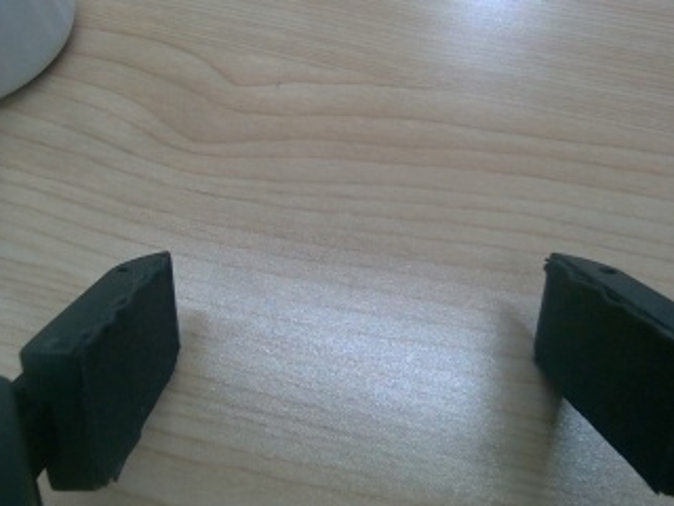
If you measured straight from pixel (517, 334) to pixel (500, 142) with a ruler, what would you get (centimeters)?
5.8 cm
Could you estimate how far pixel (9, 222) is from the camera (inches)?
4.6 in
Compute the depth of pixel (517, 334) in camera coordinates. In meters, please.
0.108 m
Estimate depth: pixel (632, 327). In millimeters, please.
65 mm
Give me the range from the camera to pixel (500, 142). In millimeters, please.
135 mm
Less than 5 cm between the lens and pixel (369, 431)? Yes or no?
no
